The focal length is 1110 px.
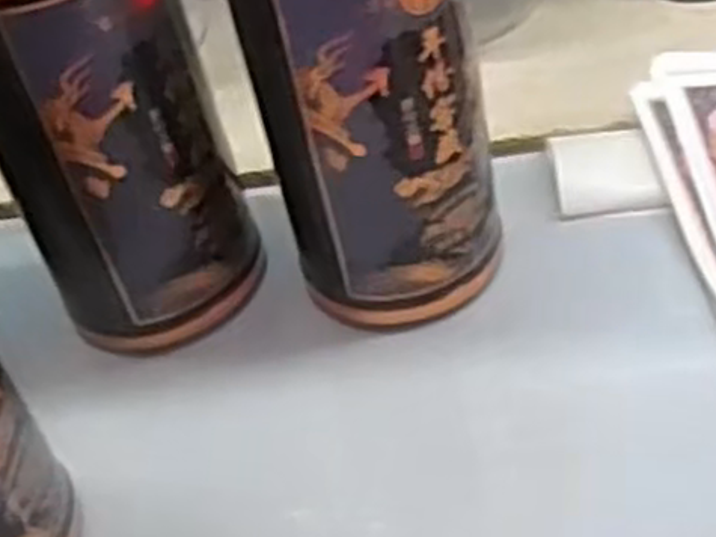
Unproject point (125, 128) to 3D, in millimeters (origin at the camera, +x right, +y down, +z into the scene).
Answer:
(-76, -46, 370)

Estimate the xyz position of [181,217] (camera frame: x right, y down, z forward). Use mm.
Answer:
(-62, -19, 403)

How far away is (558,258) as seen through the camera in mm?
440

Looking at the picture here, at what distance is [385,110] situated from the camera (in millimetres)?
354

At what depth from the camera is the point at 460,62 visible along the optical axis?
364 millimetres

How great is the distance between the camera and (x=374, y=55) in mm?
337

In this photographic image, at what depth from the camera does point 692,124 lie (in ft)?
1.461

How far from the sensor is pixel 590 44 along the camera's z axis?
517mm

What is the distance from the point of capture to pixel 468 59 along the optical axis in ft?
1.214

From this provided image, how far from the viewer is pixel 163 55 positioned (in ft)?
1.207

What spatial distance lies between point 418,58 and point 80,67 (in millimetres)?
105

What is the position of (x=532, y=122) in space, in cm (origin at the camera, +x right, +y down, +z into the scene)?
(7.7, -6.5, 48.4)

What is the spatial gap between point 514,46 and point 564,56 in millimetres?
26

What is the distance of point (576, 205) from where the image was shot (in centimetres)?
44.4
